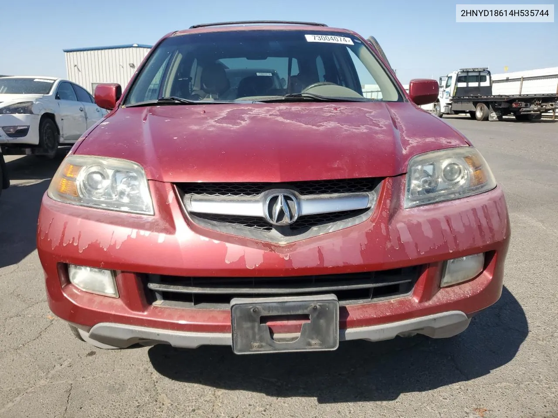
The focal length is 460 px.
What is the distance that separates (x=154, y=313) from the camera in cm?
171

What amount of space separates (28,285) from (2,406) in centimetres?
145

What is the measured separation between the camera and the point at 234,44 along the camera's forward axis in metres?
3.11

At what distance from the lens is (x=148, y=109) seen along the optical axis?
2.50m

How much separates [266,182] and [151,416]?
107 centimetres

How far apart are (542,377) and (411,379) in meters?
0.59

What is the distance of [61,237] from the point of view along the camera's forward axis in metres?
1.75

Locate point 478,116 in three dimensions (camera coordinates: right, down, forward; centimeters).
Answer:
(962, -449, 2222)

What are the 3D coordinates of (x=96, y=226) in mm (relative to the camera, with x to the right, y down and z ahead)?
(-681, 64, 1724)

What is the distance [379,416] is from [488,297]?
2.16ft

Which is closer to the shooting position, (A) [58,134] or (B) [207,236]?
(B) [207,236]

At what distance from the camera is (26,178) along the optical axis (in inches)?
283

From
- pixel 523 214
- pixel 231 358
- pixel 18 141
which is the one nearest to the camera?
pixel 231 358

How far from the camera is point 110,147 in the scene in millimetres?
1955

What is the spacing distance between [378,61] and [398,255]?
188 cm

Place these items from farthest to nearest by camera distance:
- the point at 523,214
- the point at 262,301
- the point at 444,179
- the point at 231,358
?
the point at 523,214, the point at 231,358, the point at 444,179, the point at 262,301

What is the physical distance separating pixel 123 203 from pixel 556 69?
25498 mm

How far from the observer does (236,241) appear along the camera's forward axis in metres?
1.65

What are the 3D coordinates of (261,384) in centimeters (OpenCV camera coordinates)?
(-8, 80, 209)

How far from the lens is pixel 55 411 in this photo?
1.92 metres

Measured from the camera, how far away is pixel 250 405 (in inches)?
76.7
